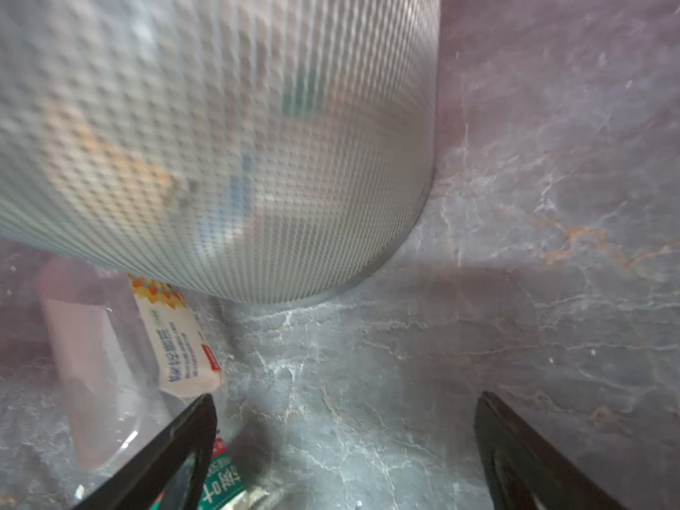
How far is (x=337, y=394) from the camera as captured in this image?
167mm

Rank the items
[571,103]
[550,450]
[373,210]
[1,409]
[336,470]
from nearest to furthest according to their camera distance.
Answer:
[550,450] < [373,210] < [336,470] < [571,103] < [1,409]

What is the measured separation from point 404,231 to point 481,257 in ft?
0.152

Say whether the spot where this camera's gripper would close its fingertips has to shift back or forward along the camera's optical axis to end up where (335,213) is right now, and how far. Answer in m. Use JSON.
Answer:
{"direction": "forward", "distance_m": 0.022}

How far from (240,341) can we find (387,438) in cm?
10.9

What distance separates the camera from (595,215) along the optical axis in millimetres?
155

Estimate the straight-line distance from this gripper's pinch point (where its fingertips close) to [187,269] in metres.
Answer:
0.075

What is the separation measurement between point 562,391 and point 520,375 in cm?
1.7

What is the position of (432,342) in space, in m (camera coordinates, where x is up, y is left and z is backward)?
(-0.045, -0.051, -0.160)

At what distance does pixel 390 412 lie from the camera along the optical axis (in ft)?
0.508

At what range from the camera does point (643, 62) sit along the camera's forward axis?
0.571ft

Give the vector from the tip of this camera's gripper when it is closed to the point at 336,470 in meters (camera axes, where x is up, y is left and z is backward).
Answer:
(-0.058, 0.001, -0.058)

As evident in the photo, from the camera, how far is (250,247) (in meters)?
0.110

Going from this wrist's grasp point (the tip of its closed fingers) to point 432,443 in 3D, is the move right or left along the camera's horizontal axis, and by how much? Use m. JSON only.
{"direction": "right", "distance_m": 0.047}

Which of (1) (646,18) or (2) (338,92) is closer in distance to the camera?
(2) (338,92)

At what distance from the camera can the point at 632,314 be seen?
13.6 centimetres

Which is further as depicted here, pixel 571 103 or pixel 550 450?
pixel 571 103

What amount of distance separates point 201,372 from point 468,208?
0.182m

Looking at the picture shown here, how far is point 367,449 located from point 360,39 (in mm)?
168

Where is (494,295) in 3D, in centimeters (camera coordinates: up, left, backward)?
(-2.0, -8.5, -15.8)

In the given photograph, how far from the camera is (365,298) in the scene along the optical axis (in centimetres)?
18.0

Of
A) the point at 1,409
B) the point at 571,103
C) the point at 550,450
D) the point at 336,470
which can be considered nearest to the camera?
the point at 550,450

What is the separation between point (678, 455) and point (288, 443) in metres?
0.175

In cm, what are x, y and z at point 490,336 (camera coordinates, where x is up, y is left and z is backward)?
(-4.0, -7.9, -15.2)

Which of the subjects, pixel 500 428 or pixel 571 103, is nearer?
pixel 500 428

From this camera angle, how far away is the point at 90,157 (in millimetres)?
61

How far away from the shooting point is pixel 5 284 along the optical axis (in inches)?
12.31
